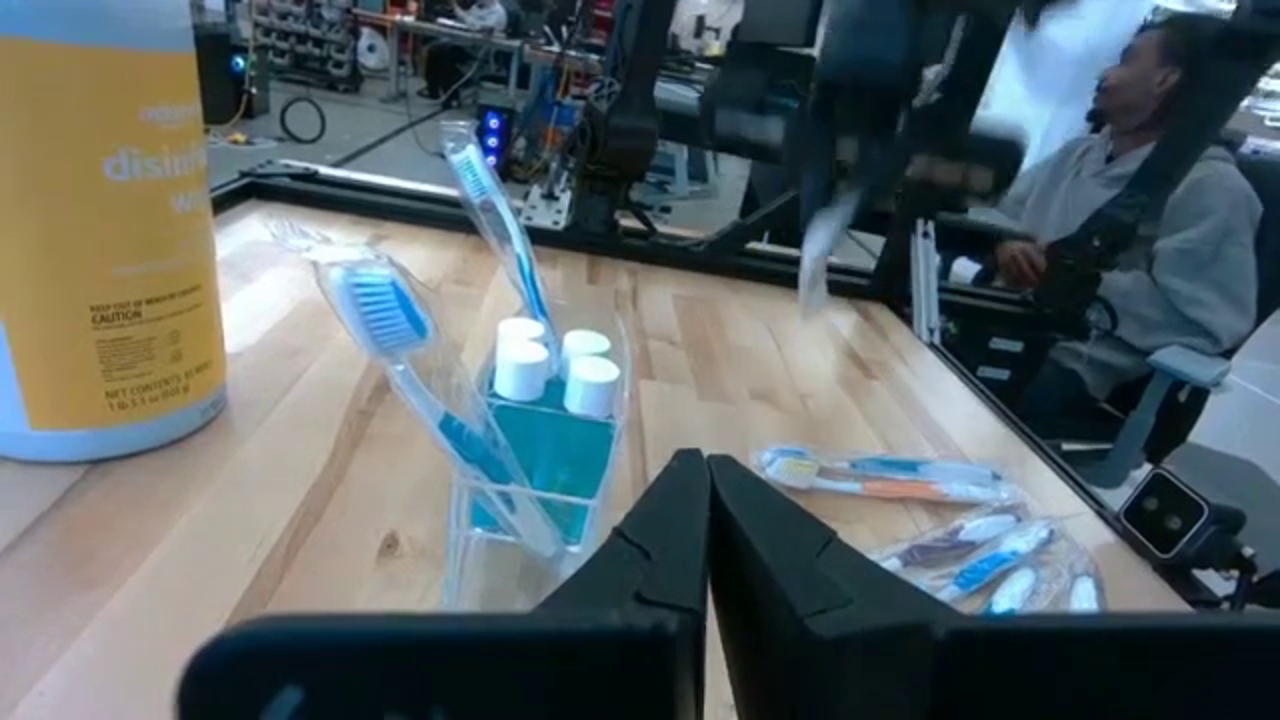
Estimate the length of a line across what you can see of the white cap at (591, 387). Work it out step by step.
Real size ≈ 2.6 cm
Edges: (586, 414), (597, 357)
Apparent size = √((597 - 586)² + (414 - 357)²) = 58 px
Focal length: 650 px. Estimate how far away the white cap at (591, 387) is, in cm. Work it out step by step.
Depth = focal length × real size / apparent size = 650 × 2.6 / 58 = 29.1 cm
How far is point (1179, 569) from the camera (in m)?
0.393
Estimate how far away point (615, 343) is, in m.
0.537
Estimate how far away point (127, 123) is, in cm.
26.4
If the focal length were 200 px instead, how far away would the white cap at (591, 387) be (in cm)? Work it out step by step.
Depth = focal length × real size / apparent size = 200 × 2.6 / 58 = 9.0 cm
